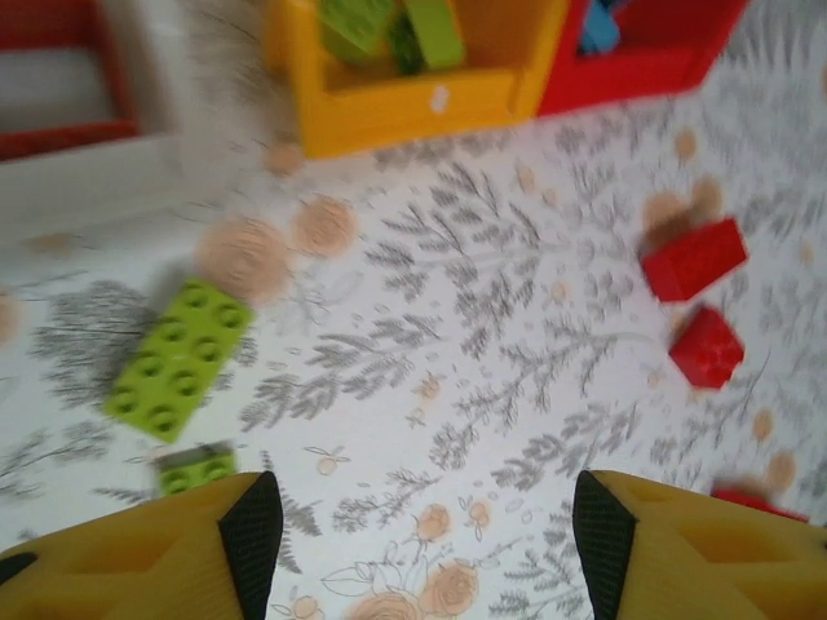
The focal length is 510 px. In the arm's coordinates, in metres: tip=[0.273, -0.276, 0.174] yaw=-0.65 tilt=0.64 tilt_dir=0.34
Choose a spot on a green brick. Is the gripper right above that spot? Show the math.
Green brick: pixel (162, 386)
Spot straight below the gripper: (301, 405)
Error right in the image ≈ -0.058 m
Error up in the image ≈ 0.012 m
Image right, in the arm's axes = (cos(yaw), sin(yaw)) = (cos(-0.65), sin(-0.65)) = (0.796, -0.605)
Image up, in the arm's axes = (-sin(yaw), cos(yaw)) = (0.605, 0.796)
Move = error right * image right + error up * image up = -0.058 * (0.796, -0.605) + 0.012 * (0.605, 0.796) = (-0.039, 0.045) m
Goal = tip + move = (0.273, -0.276) + (-0.039, 0.045) = (0.234, -0.231) m
Distance to move = sqrt((-0.039)^2 + 0.045^2) = 0.060 m
Lined up (within 0.02 m)? 0.060 >= 0.02, so no
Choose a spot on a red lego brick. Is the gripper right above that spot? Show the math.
Red lego brick: pixel (707, 351)
Spot straight below the gripper: (301, 405)
Error right in the image ≈ 0.246 m
Error up in the image ≈ 0.021 m
Image right, in the arm's axes = (cos(yaw), sin(yaw)) = (cos(-0.65), sin(-0.65)) = (0.796, -0.605)
Image up, in the arm's axes = (-sin(yaw), cos(yaw)) = (0.605, 0.796)
Move = error right * image right + error up * image up = 0.246 * (0.796, -0.605) + 0.021 * (0.605, 0.796) = (0.209, -0.132) m
Goal = tip + move = (0.273, -0.276) + (0.209, -0.132) = (0.482, -0.408) m
Distance to move = sqrt(0.209^2 + (-0.132)^2) = 0.247 m
Lined up (within 0.02 m)? 0.247 >= 0.02, so no
